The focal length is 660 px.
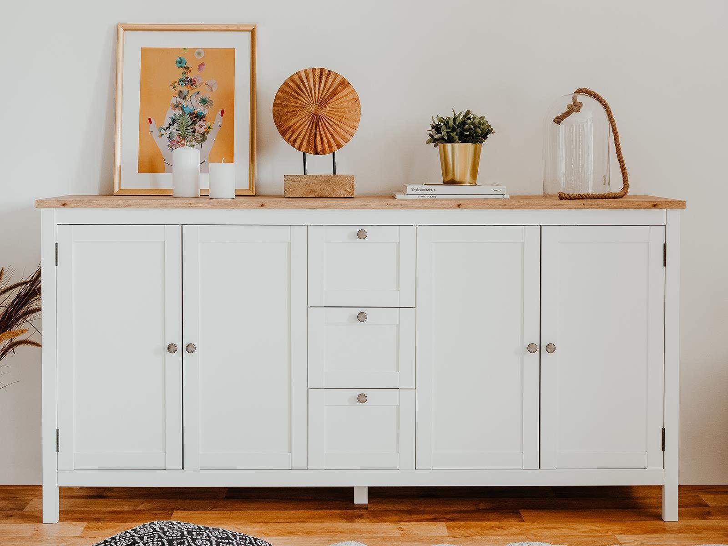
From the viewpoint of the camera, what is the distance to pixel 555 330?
197cm

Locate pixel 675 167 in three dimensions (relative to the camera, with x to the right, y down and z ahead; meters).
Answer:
(1.09, -0.37, 2.31)

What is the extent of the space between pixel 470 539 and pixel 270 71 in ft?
5.37

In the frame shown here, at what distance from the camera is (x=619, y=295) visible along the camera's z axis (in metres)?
1.96

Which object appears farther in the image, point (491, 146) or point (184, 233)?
point (491, 146)

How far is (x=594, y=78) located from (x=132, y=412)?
1872 mm

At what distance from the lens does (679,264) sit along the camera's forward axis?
198 centimetres

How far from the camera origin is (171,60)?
2256mm

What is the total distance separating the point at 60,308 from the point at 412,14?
1483 millimetres

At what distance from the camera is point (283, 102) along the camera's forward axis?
212cm

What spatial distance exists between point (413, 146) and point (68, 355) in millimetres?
1298

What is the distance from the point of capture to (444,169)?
6.99 feet

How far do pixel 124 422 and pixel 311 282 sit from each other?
702mm

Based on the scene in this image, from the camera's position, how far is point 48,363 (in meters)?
1.95

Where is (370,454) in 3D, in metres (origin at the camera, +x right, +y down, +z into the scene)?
(0.02, 0.55, 1.99)

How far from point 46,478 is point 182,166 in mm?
1027

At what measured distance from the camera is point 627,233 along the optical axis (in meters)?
1.95

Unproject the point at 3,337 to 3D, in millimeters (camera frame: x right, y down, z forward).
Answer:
(-1038, 186, 1899)

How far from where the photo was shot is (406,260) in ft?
6.39

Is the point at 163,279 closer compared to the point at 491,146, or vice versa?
the point at 163,279

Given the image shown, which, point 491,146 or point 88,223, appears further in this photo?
point 491,146
